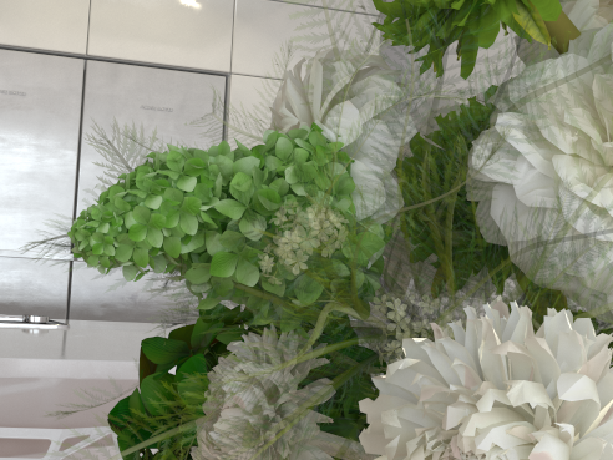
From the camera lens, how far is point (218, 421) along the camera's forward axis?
0.32 m

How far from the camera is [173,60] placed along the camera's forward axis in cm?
411

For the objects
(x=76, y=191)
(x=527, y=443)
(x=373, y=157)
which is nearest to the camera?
(x=527, y=443)

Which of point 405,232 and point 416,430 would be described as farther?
point 405,232

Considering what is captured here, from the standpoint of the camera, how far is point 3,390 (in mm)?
1982

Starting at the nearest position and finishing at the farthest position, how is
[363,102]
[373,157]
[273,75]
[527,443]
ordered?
[527,443] < [373,157] < [363,102] < [273,75]

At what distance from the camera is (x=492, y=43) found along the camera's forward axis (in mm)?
298

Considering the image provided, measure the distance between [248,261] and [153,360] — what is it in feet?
0.34

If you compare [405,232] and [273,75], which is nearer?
[405,232]

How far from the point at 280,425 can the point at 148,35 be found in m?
3.89

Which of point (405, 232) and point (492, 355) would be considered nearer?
point (492, 355)

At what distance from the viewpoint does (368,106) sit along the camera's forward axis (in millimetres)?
327

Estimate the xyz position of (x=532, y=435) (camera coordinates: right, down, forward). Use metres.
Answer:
(0.05, 0.04, 0.24)

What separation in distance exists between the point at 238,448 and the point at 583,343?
0.09 meters

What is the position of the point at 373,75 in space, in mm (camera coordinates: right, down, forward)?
(20, -47, 333)

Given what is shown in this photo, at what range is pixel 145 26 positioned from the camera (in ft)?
13.4

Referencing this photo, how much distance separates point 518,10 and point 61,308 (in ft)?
12.3

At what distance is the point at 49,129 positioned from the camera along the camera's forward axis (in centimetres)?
393

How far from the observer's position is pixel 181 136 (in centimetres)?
413

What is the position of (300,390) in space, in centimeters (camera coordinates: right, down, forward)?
(0, 4, 30)

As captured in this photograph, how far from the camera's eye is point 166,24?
4.11 meters

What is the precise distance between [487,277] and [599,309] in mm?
28

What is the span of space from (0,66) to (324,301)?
3.78m
